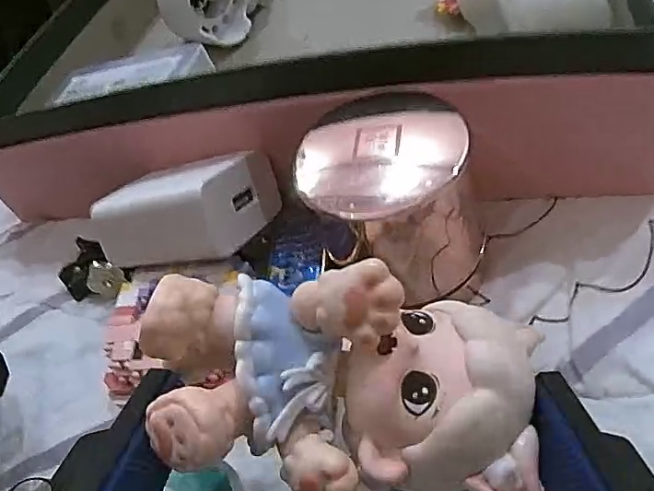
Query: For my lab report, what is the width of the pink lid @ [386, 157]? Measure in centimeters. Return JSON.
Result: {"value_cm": 4.4}
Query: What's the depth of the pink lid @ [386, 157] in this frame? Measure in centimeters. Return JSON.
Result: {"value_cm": 13.6}
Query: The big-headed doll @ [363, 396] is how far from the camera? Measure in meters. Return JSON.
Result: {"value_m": 0.094}
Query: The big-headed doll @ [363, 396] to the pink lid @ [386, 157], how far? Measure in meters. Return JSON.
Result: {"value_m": 0.063}
